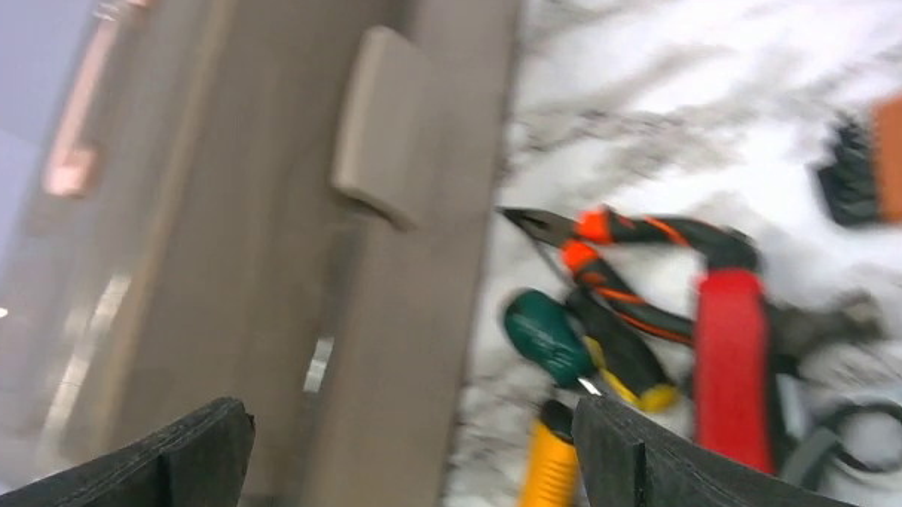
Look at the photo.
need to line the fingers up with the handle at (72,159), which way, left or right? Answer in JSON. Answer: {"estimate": "left"}
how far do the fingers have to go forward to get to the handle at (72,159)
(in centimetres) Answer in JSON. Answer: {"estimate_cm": 17.7}
